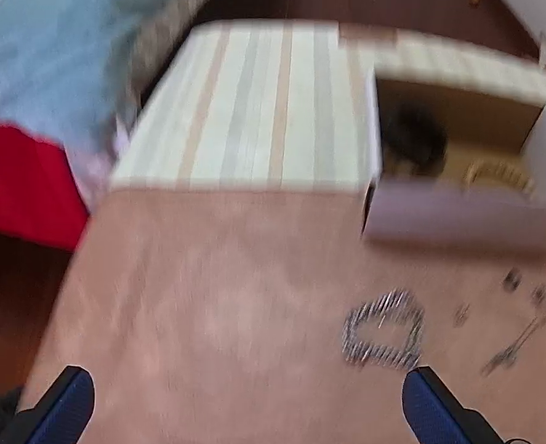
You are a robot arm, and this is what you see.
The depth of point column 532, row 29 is 43.0 inches.
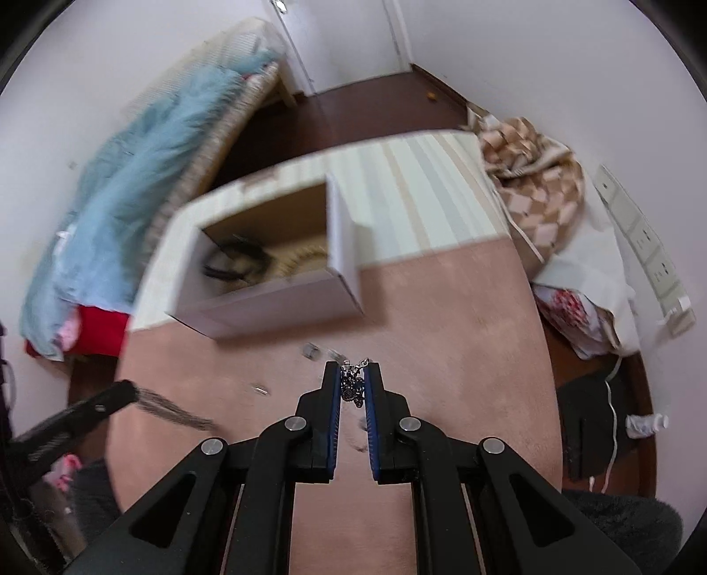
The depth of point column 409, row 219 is 11.2 inches.
